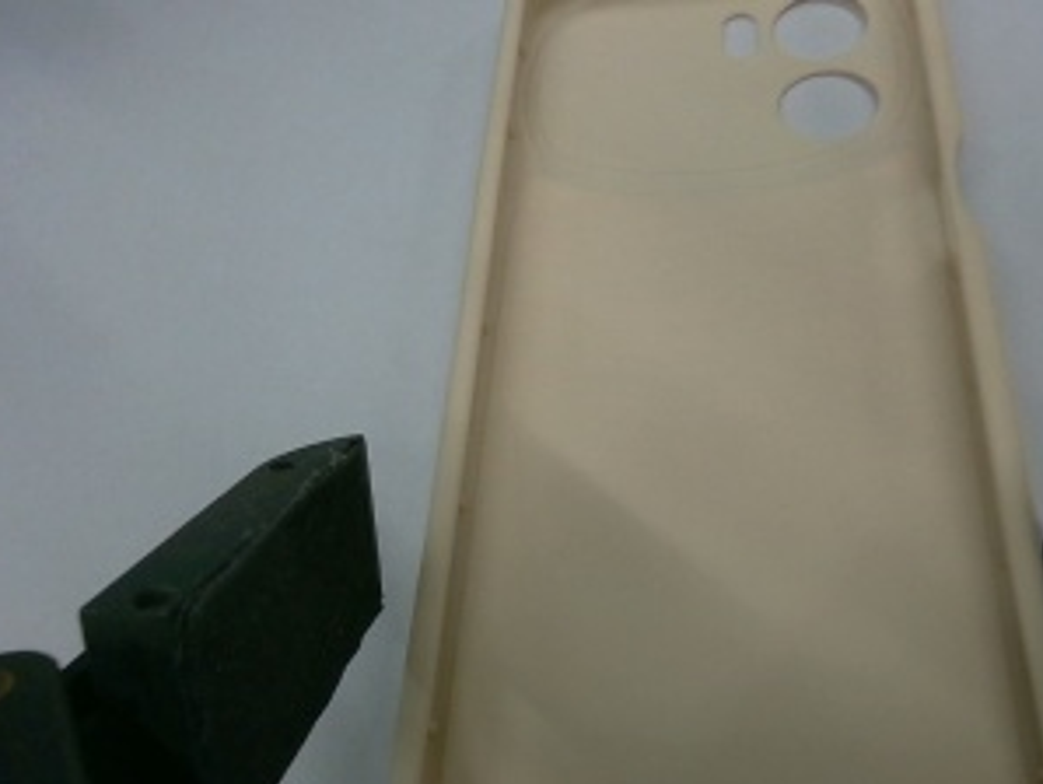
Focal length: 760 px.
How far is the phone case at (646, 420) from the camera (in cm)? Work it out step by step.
True span ≈ 7.4 cm
Edges: (446, 420), (1009, 420)
Span in the image = 1009 − 446 = 563 px
Depth = focal length × true span ÷ span in the image = 760 × 7.4 ÷ 563 = 10.0 cm
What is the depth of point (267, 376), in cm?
13.2
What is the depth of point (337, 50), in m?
0.17
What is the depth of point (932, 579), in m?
0.09
